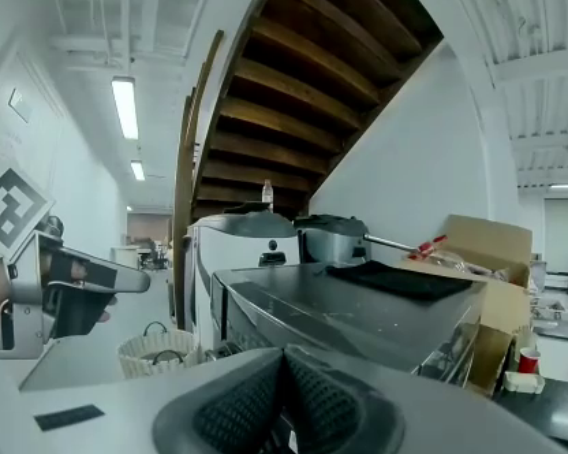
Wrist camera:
Q: How far is the machine near [332, 302] from me, looking through this camera?
A: ~329mm
Q: camera to point [195, 332] distance pls
A: ~985mm
Q: Estimate the camera's range to point [137, 338].
A: ~908mm
Q: Need depth of point [182, 129] from the camera.
A: ~1776mm
Q: How far is it from the machine near [332, 302] over to point [135, 283]?
A: ~287mm
Q: closest to cam between point [135, 283] and point [306, 64]?
A: Point [135, 283]
